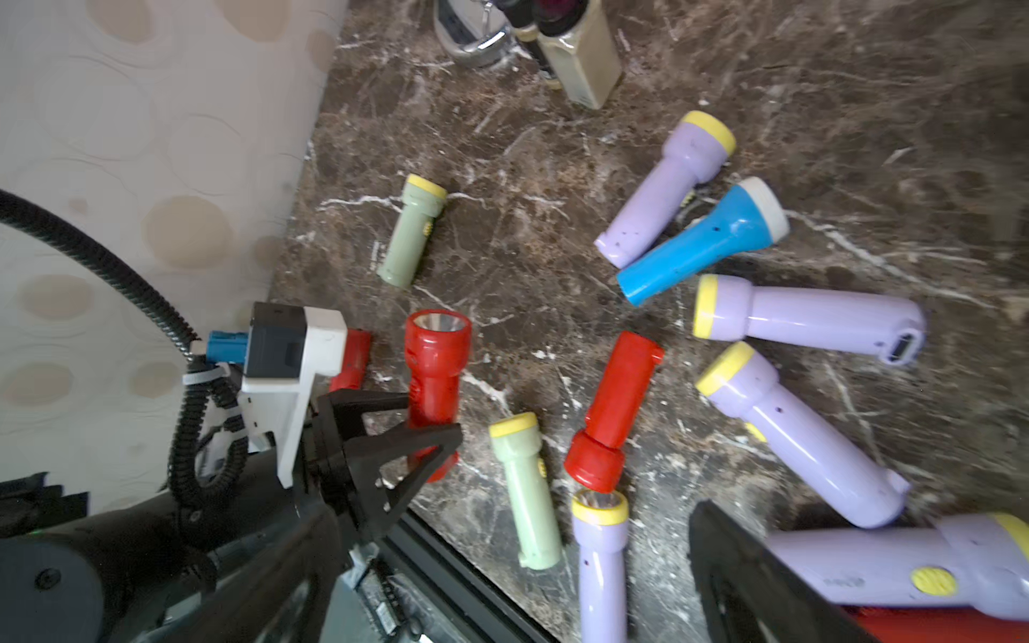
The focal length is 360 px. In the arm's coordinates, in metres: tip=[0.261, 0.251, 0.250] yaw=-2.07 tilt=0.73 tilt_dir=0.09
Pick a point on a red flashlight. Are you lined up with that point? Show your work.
Red flashlight: pixel (595, 461)
Spot straight below the gripper: (641, 416)
Error right in the image ≈ -0.031 m
Error up in the image ≈ -0.029 m
Image right, in the arm's axes = (cos(yaw), sin(yaw)) = (cos(-2.07), sin(-2.07)) = (-0.479, -0.878)
Image up, in the arm's axes = (-sin(yaw), cos(yaw)) = (0.878, -0.479)
Move = error right · image right + error up · image up = -0.031 · (-0.479, -0.878) + (-0.029) · (0.878, -0.479) = (-0.011, 0.041) m
Target = tip + move = (0.261, 0.251) + (-0.011, 0.041) = (0.250, 0.292) m
Length of the move = √((-0.011)² + 0.041²) = 0.042 m
Lined up (within 0.02 m)? 0.042 ≥ 0.02, so no
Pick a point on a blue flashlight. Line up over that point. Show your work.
Blue flashlight: pixel (745, 224)
Spot straight below the gripper: (641, 416)
Error right in the image ≈ 0.079 m
Error up in the image ≈ 0.131 m
Image right, in the arm's axes = (cos(yaw), sin(yaw)) = (cos(-2.07), sin(-2.07)) = (-0.479, -0.878)
Image up, in the arm's axes = (-sin(yaw), cos(yaw)) = (0.878, -0.479)
Move = error right · image right + error up · image up = 0.079 · (-0.479, -0.878) + 0.131 · (0.878, -0.479) = (0.077, -0.132) m
Target = tip + move = (0.261, 0.251) + (0.077, -0.132) = (0.338, 0.119) m
Length of the move = √(0.077² + (-0.132)²) = 0.153 m
Lined up to begin with (within 0.02 m)? 0.153 ≥ 0.02, so no
